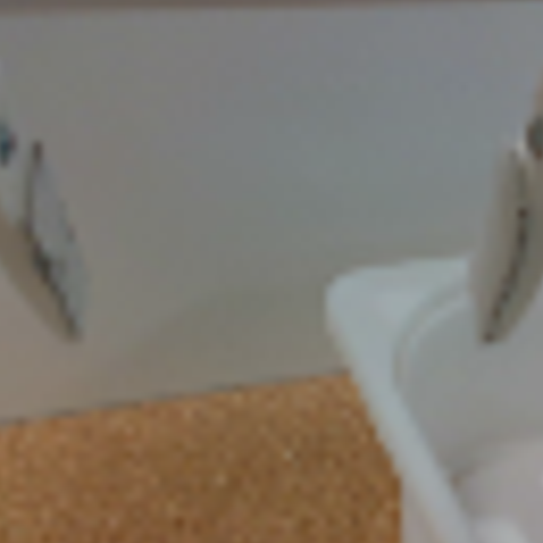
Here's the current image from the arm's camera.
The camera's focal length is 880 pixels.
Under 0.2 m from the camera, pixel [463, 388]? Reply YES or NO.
NO.
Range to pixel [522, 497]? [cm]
Close to 39.4 cm.
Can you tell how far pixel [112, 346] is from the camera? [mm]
The depth is 439 mm.
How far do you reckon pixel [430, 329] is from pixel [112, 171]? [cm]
Looks like 15.7 cm.
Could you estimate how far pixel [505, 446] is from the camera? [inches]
Depth: 16.5 in.
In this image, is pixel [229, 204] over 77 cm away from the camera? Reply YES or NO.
NO.
